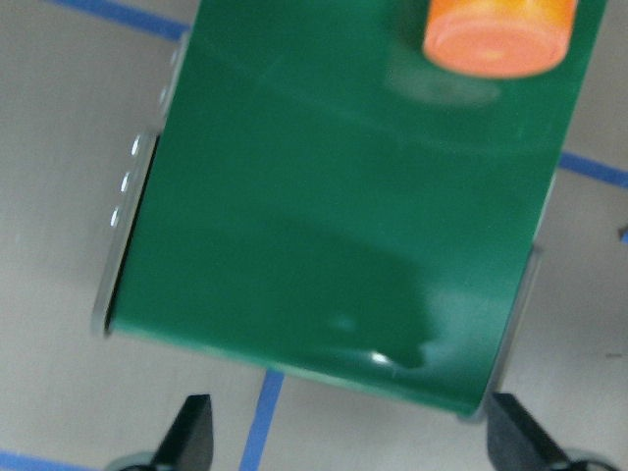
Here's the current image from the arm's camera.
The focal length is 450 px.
Question: Give me the range from the camera to the spot at [209, 362]. Report lengths in mm. Just the number.
Answer: 242

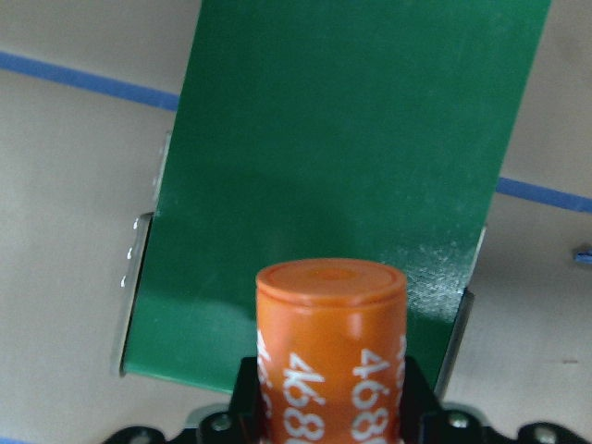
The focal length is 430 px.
Question: Give me the range from the camera to the spot at [364, 295]. Report lengths in mm. Just the number.
Answer: 110

